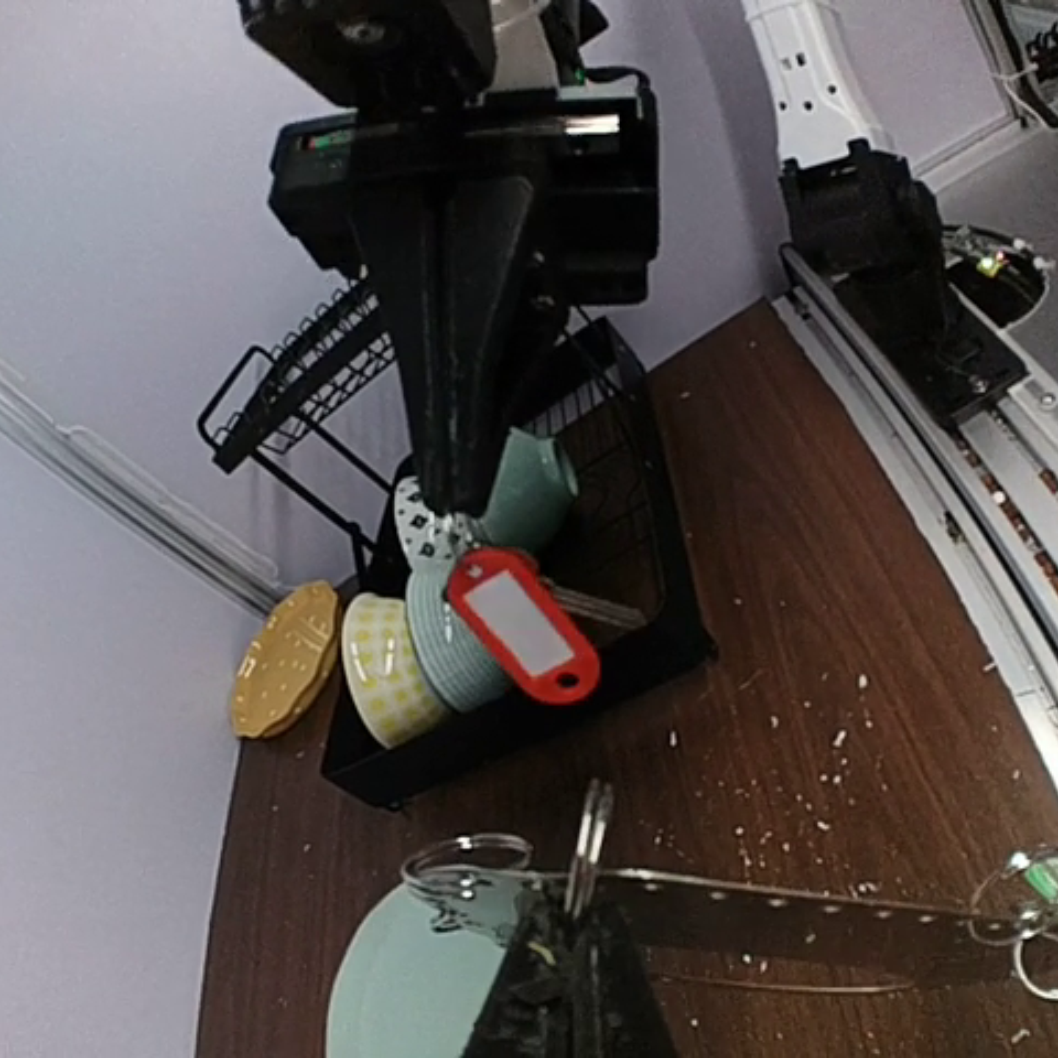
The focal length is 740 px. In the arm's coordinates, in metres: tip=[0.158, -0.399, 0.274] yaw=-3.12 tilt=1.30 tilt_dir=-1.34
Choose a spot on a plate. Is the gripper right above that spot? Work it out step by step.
Plate: at (408, 992)
Spot straight below the gripper: (953, 1031)
Error right in the picture ≈ -0.318 m
Error up in the picture ≈ 0.065 m
Picture right, in the arm's axes = (cos(yaw), sin(yaw)) = (cos(-3.12), sin(-3.12)) = (-1.000, -0.022)
Picture up, in the arm's axes = (-sin(yaw), cos(yaw)) = (0.022, -1.000)
Move = error right × picture right + error up × picture up = -0.318 × (-1.000, -0.022) + 0.065 × (0.022, -1.000) = (0.319, -0.058) m
Target = tip + move = (0.158, -0.399) + (0.319, -0.058) = (0.477, -0.457) m
Distance to move = √(0.319² + (-0.058)²) = 0.324 m
Lined up (within 0.02 m)? 0.324 ≥ 0.02, so no
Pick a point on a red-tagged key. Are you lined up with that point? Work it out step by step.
Red-tagged key: at (497, 594)
Spot straight below the gripper: (953, 1031)
Error right in the picture ≈ -0.029 m
Error up in the picture ≈ 0.086 m
Picture right, in the arm's axes = (cos(yaw), sin(yaw)) = (cos(-3.12), sin(-3.12)) = (-1.000, -0.022)
Picture up, in the arm's axes = (-sin(yaw), cos(yaw)) = (0.022, -1.000)
Move = error right × picture right + error up × picture up = -0.029 × (-1.000, -0.022) + 0.086 × (0.022, -1.000) = (0.031, -0.085) m
Target = tip + move = (0.158, -0.399) + (0.031, -0.085) = (0.189, -0.484) m
Distance to move = √(0.031² + (-0.085)²) = 0.090 m
Lined up (within 0.02 m)? 0.090 ≥ 0.02, so no
